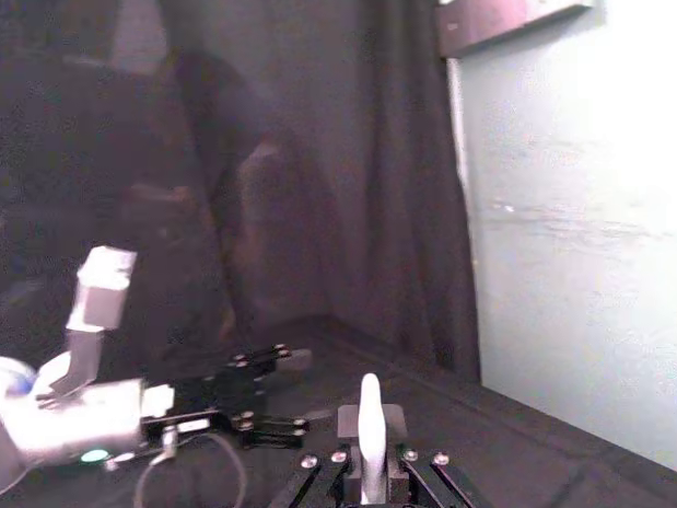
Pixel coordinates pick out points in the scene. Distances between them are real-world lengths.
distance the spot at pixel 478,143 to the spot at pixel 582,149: 20.8cm
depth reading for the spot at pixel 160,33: 70.1cm
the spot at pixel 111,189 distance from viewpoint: 71.7cm
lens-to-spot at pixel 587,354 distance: 74.6cm
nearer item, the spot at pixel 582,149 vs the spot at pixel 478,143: the spot at pixel 582,149
